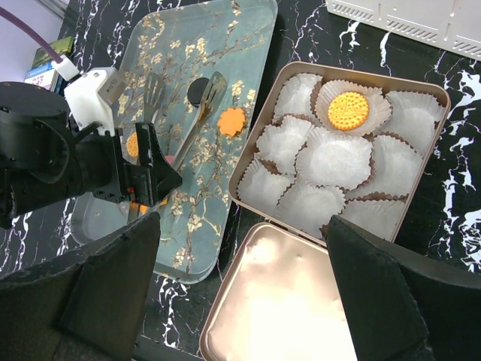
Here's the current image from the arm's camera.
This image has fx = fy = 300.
If the goal is to get the yellow cookie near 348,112 nearer the photo's vertical midline, should I tap its left or right side? right
If this photo were flipped upside down, would the lid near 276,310 appear below the white pleated paper cup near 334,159? no
Rotate the picture 90 degrees clockwise: which edge, top or bottom, is the tan rectangular tin near 368,79 now closer to? bottom
